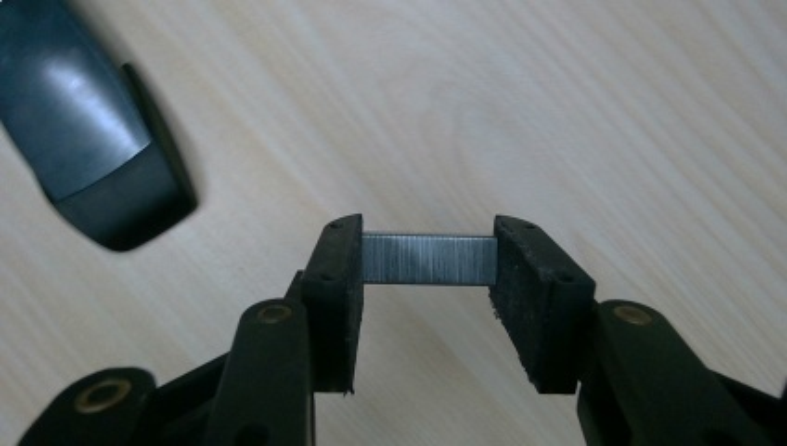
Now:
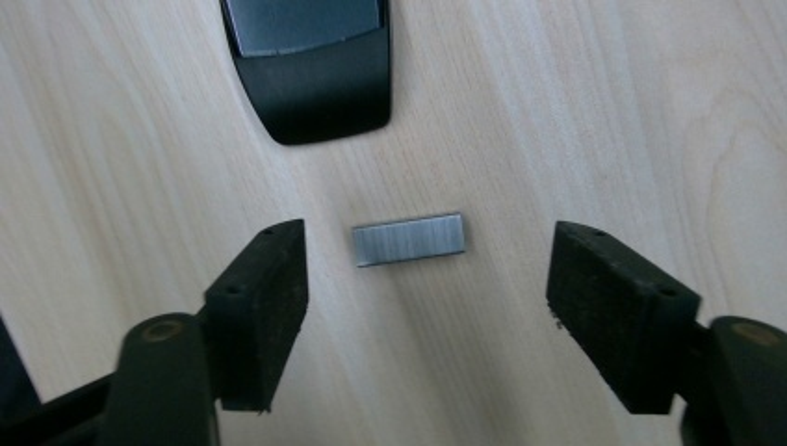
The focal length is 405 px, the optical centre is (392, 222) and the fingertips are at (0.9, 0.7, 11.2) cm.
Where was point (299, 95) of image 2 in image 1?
[114, 213]
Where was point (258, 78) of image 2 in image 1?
[79, 213]
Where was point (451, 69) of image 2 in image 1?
[231, 148]
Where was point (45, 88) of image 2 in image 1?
out of view
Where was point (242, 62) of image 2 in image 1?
[60, 205]
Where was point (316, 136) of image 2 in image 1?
[143, 236]
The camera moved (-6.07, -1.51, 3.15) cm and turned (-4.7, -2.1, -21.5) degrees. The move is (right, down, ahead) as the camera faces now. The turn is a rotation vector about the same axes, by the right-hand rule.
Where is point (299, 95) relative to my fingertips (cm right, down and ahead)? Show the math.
Match in image 1: (114, 213)
Lens distortion: small
Corrected for the turn = (114, 213) rotated by (4.7, 2.1, 21.5) degrees = (159, 83)
Disparity in x = 159 - 299 = -140 px
Pixels from centre = 159 - 392 = -233 px
Depth = (focal length · move right - pixels from centre · move ahead) / disparity = (405 · (-6.07) - (-233) · 3.15) / (-140) = (-2458.35 - (-733.95)) / (-140) = -1724.4 / (-140) = 12.3 cm
Right of the camera = (x - centre x) · depth / focal length = (299 - 392) · 12.3 / 405 = -2.8 cm
Down from the camera = (y - centre y) · depth / focal length = (95 - 222) · 12.3 / 405 = -3.9 cm
From the fingertips = (right, down, depth) - fingertips = (-2.8, -3.9, 12.3) - (0.9, 0.7, 11.2) = (-3.7, -4.6, 1.1) cm
Is that point where the fingertips would close? no
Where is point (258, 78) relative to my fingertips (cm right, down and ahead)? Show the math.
Match in image 1: (79, 213)
Lens distortion: small
Corrected for the turn = (79, 213) rotated by (4.7, 2.1, 21.5) degrees = (128, 70)
Disparity in x = 128 - 258 = -130 px
Pixels from centre = 128 - 392 = -264 px
Depth = (focal length · move right - pixels from centre · move ahead) / disparity = (405 · (-6.07) - (-264) · 3.15) / (-130) = (-2458.35 - (-831.6)) / (-130) = -1626.75 / (-130) = 12.5 cm
Right of the camera = (x - centre x) · depth / focal length = (258 - 392) · 12.5 / 405 = -4.1 cm
Down from the camera = (y - centre y) · depth / focal length = (78 - 222) · 12.5 / 405 = -4.4 cm
From the fingertips = (right, down, depth) - fingertips = (-4.1, -4.4, 12.5) - (0.9, 0.7, 11.2) = (-5.0, -5.1, 1.3) cm
Is that point where the fingertips would close? no
